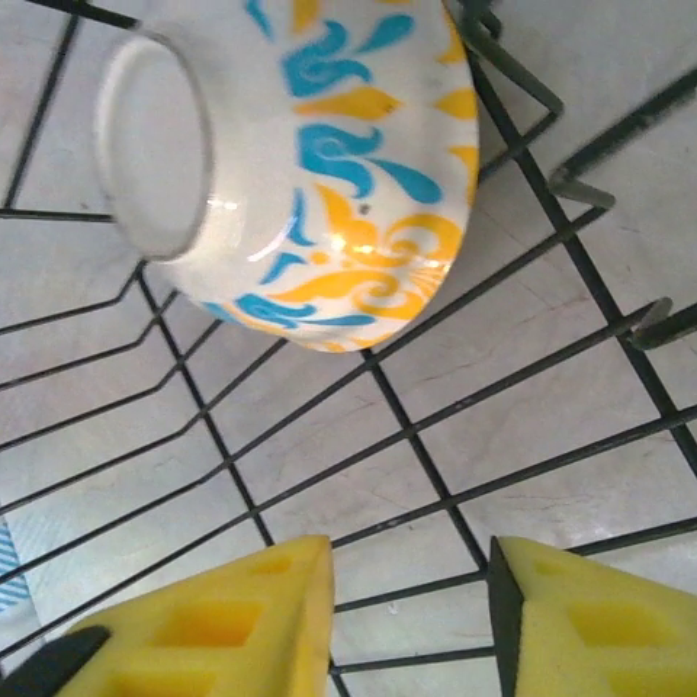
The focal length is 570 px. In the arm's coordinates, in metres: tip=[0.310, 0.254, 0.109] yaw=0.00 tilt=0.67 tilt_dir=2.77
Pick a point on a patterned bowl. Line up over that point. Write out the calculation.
Patterned bowl: at (288, 141)
Where the gripper would land: (606, 405)
Offset right in the image ≈ -0.049 m
Offset up in the image ≈ 0.072 m
Image right, in the arm's axes = (cos(yaw), sin(yaw)) = (cos(0.00), sin(0.00)) = (1.000, 0.000)
Image up, in the arm's axes = (-sin(yaw), cos(yaw)) = (0.000, 1.000)
Move = offset right × image right + offset up × image up = -0.049 × (1.000, 0.000) + 0.072 × (0.000, 1.000) = (-0.049, 0.072) m
Target = tip + move = (0.310, 0.254) + (-0.049, 0.072) = (0.261, 0.326) m
Distance to move = √((-0.049)² + 0.072²) = 0.087 m
Lined up before moving (within 0.02 m)? 0.087 ≥ 0.02, so no
